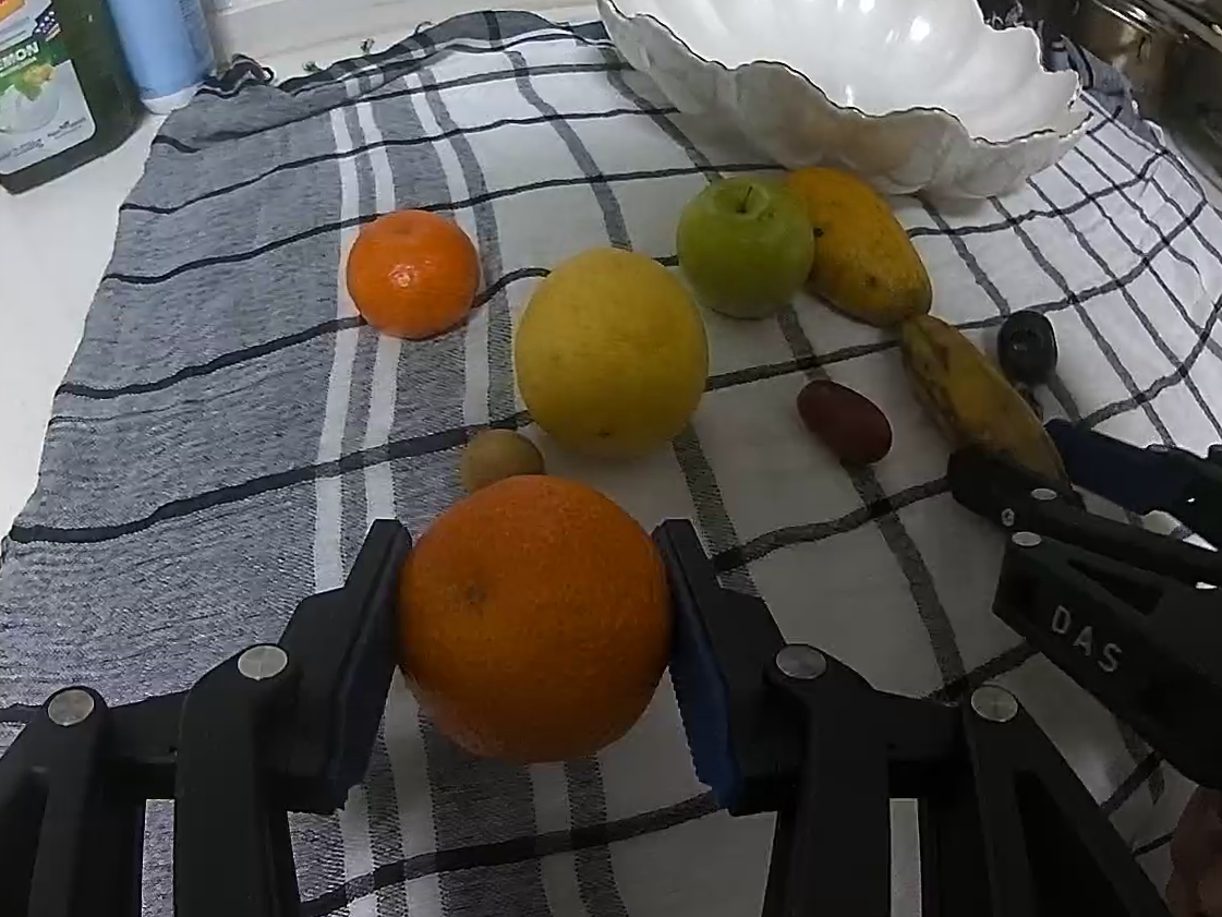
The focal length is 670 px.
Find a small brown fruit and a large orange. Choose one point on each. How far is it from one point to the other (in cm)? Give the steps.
Small brown fruit: pixel (497, 454), depth: about 17.7 cm
Large orange: pixel (534, 606), depth: about 8.9 cm
Offset in the image plane: about 1.4 cm
Depth offset = 17.7 - 8.9 = 8.8 cm
Straight-line distance = sqrt(offset in the image plane^2 + depth offset^2) = sqrt(1.4^2 + 8.8^2) = 8.9 cm
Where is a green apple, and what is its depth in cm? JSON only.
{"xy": [746, 242], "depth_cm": 20.8}
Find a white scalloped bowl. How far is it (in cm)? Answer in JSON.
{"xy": [831, 64], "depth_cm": 37.8}
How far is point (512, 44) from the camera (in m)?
0.394
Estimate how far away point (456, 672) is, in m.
0.088
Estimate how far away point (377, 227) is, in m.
0.219
